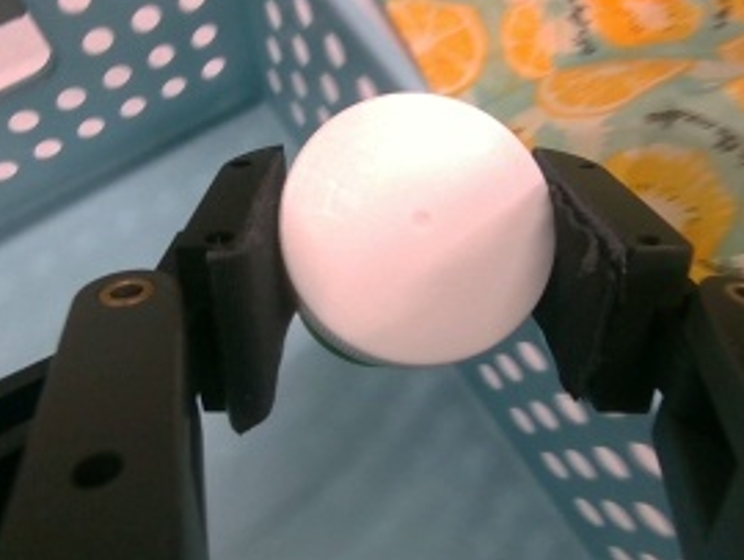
<question>What width must the gripper clear to close on the white ball?
[A] 1.8 centimetres
[B] 3.9 centimetres</question>
<answer>B</answer>
